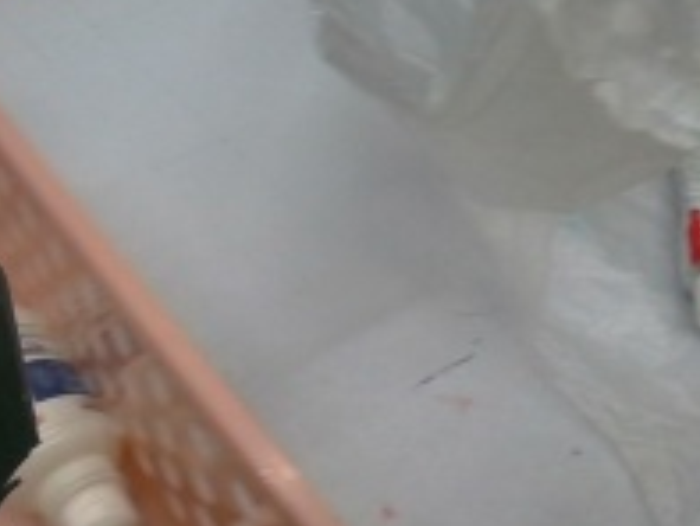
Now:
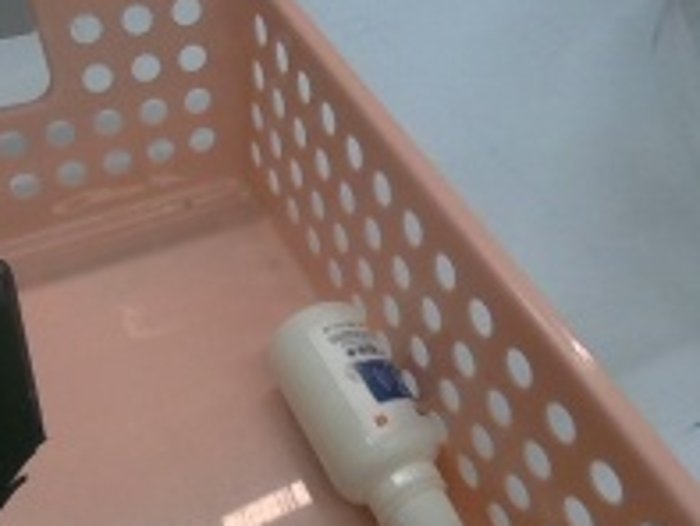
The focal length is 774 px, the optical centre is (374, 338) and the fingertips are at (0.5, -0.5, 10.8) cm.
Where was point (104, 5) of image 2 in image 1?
out of view
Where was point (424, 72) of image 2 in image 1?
[155, 72]
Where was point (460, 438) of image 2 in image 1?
[131, 428]
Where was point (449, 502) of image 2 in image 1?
[122, 495]
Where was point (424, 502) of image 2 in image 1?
[88, 499]
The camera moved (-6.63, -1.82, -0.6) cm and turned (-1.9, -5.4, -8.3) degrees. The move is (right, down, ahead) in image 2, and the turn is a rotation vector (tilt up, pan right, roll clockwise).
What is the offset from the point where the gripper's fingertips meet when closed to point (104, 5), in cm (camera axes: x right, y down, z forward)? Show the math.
Same point in image 1: out of view, so can't triangulate
Estimated depth ≈ 21.8 cm
Right of the camera ≈ -7.7 cm
Down from the camera ≈ -9.5 cm
Offset = (right, down, depth) - fingertips = (-7.7, -9.5, 21.8) - (0.5, -0.5, 10.8) = (-8.2, -9.0, 11.0) cm
Is that point where the fingertips would close? no
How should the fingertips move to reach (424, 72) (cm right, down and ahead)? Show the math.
Same point in image 1: (155, 72)
Lens distortion: small
Corrected for the turn = (155, 72) rotated by (1.9, 5.4, 8.3) degrees = (271, 25)
Parallax in x = 271 - 424 = -153 px
Pixels from centre = 271 - 374 = -103 px
Depth = (focal length × move right - pixels from centre × move ahead) / parallax = (774 × (-6.63) - (-103) × (-0.6)) / (-153) = (-5131.62 - 61.8) / (-153) = -5193.42 / (-153) = 33.9 cm
Right of the camera = (x - centre x) × depth / focal length = (424 - 374) × 33.9 / 774 = 2.2 cm
Down from the camera = (y - centre y) × depth / focal length = (72 - 338) × 33.9 / 774 = -11.7 cm
Offset = (right, down, depth) - fingertips = (2.2, -11.7, 33.9) - (0.5, -0.5, 10.8) = (1.7, -11.2, 23.1) cm
Is that point where the fingertips would close? no
